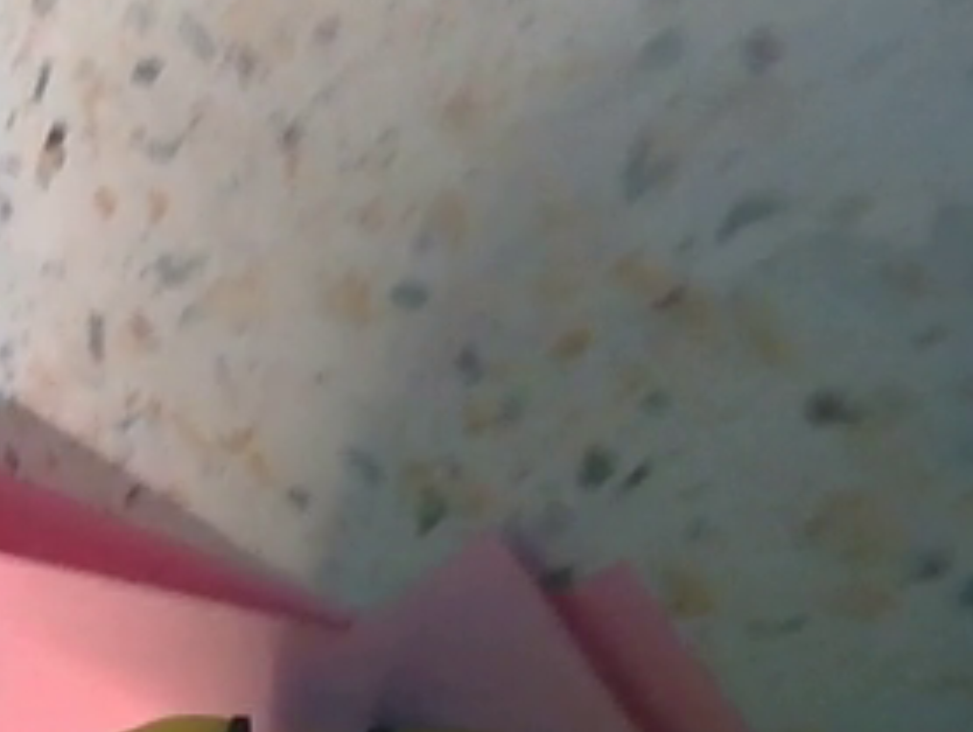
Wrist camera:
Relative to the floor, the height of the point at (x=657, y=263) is 0 millimetres.
